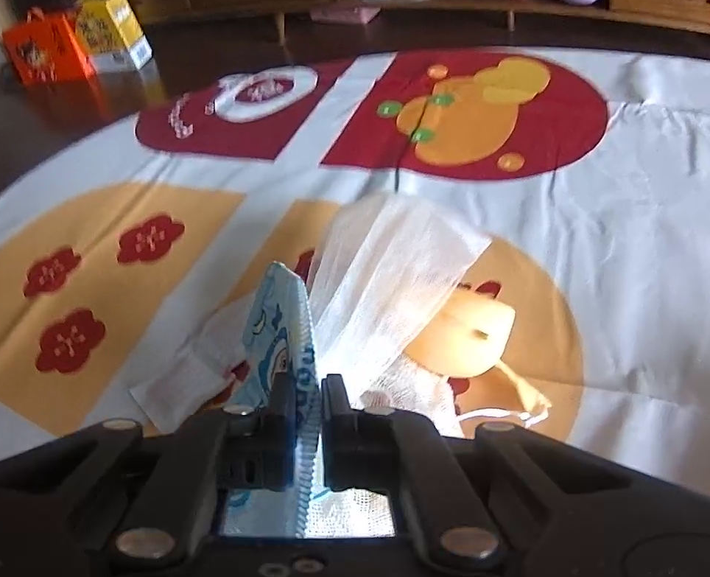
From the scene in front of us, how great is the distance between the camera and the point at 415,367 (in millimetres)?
242

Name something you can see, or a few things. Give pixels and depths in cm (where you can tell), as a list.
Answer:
- blue cartoon face mask (281, 326)
- gauze (388, 286): 24.4 cm

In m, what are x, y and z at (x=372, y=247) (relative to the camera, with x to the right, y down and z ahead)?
(0.008, -0.019, 0.250)

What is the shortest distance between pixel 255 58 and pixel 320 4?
11.45 inches

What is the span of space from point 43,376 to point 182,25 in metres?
2.100

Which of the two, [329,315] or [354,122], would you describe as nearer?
[329,315]

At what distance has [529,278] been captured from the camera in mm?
302

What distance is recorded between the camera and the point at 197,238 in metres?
0.374

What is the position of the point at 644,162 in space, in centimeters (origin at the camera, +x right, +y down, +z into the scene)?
(21.2, -8.8, 35.3)

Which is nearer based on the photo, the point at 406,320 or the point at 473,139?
the point at 406,320

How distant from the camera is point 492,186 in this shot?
362 mm

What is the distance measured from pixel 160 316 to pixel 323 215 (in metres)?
0.127

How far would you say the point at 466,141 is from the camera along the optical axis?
401 mm

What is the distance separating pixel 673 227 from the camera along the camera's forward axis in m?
0.309

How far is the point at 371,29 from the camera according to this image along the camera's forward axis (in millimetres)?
1704

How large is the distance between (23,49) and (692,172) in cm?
254.4

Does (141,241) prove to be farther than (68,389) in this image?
Yes

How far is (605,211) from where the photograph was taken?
32.8cm
